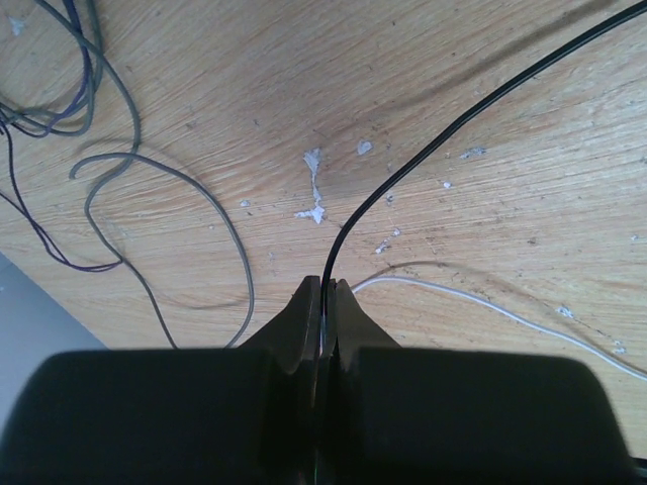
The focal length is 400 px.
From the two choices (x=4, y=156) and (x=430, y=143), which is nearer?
(x=430, y=143)

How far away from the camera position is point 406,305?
0.658ft

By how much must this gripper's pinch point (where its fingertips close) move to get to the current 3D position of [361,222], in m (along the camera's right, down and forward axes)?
(0.023, -0.027, 0.026)

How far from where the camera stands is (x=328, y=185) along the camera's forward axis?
16.9 cm

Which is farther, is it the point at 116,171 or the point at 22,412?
the point at 116,171

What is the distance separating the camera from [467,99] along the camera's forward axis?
123mm

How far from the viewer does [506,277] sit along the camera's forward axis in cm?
16.3

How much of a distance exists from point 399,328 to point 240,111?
0.449ft

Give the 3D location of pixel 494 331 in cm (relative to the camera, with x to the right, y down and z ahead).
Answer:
(8.1, 4.2, 18.7)

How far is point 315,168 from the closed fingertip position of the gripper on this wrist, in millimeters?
52

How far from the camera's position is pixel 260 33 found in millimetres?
137

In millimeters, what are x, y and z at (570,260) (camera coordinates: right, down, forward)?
(91, 6, 146)

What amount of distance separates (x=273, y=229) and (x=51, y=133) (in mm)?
145

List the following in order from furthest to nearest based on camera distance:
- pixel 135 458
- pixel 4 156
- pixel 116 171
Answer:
pixel 4 156
pixel 116 171
pixel 135 458

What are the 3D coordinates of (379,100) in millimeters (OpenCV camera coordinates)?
(19, -49, 135)

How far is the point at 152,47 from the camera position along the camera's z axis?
0.158 metres

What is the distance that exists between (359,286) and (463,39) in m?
0.124

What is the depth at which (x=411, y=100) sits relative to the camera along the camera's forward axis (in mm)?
130

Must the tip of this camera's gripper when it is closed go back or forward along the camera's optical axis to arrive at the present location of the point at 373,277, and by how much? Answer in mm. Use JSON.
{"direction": "forward", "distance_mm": 46}

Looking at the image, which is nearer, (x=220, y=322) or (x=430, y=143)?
(x=430, y=143)

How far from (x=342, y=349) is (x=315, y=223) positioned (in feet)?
0.371

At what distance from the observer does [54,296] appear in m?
0.425

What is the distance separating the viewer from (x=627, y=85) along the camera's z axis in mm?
105

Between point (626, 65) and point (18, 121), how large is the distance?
0.291m

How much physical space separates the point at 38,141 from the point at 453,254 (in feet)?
0.807

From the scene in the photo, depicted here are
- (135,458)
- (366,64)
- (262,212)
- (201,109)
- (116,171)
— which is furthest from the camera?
(116,171)

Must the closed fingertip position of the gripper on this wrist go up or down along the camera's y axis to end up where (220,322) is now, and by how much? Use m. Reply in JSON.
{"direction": "down", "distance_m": 0.042}
